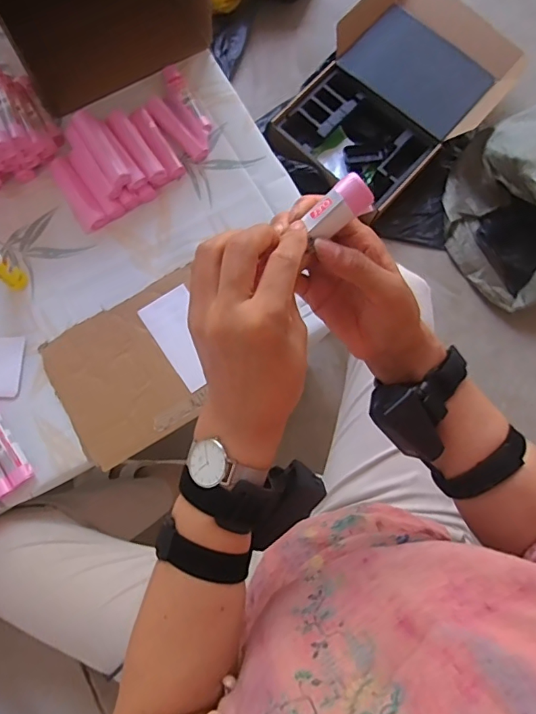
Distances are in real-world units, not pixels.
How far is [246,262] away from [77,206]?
51.8 cm

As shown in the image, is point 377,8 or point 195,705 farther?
point 377,8

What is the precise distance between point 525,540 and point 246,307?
12.03 inches

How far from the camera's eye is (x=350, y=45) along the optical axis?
1.262 metres

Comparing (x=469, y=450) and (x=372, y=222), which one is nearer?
(x=469, y=450)

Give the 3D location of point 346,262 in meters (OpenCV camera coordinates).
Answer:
(0.054, -0.066, 0.327)

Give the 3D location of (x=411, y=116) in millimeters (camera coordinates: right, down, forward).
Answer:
(380, -644, 1255)

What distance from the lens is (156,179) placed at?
68.0 centimetres

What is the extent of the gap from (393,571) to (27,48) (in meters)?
0.815

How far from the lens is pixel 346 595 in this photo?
33.2 cm

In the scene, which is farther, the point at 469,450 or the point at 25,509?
the point at 25,509

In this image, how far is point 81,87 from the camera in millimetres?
738

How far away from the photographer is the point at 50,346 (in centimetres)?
65.6

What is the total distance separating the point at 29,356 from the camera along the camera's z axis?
0.648 m

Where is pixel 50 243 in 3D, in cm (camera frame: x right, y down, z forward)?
(-32.7, -17.1, 68.7)

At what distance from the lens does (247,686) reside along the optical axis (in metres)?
0.293

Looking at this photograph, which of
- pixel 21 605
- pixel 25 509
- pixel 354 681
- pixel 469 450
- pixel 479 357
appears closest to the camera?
pixel 354 681

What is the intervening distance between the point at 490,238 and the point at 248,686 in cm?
120.4

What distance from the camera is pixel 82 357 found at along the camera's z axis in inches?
25.82

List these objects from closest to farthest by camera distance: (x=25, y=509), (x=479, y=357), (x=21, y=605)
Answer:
(x=21, y=605) → (x=25, y=509) → (x=479, y=357)

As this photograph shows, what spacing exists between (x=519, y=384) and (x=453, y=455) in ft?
3.060

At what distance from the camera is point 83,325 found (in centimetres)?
66.9

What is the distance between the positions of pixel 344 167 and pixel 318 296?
3.218ft
